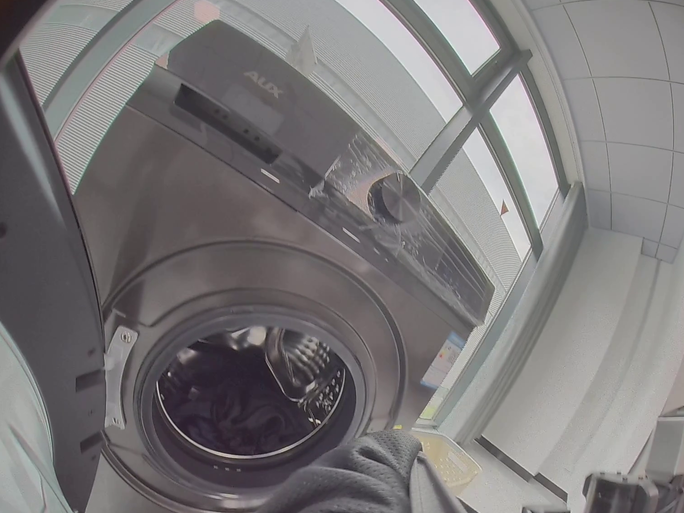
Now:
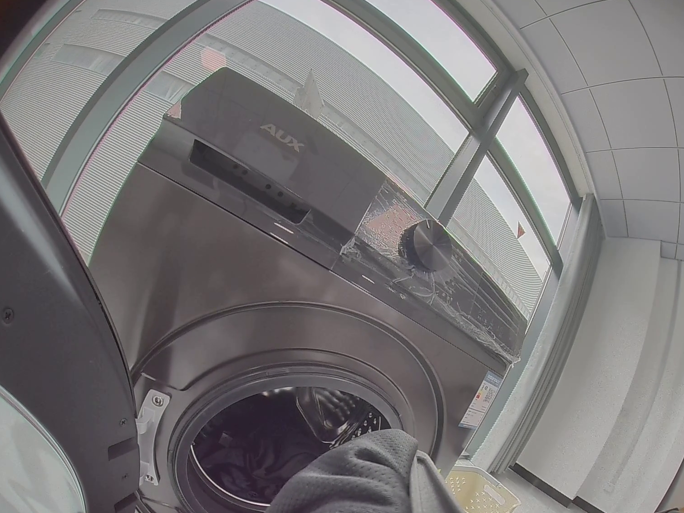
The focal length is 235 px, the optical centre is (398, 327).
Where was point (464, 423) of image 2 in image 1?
[425, 381]
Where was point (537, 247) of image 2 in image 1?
[519, 227]
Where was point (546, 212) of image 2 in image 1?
[532, 193]
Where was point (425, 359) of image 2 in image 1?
[389, 310]
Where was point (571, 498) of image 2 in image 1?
[533, 474]
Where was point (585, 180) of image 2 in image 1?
[575, 168]
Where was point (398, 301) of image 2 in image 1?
[365, 249]
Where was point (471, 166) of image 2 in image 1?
[460, 137]
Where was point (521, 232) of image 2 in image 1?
[504, 210]
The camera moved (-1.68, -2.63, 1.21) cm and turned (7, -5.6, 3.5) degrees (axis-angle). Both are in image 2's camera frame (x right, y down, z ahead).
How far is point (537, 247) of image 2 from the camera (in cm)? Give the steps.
Same point in image 1: (519, 227)
Lens distortion: too large to triangulate
Depth ≈ 178.9 cm
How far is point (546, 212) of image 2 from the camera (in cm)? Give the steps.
Same point in image 1: (532, 193)
Lens distortion: too large to triangulate
Depth ≈ 172.7 cm
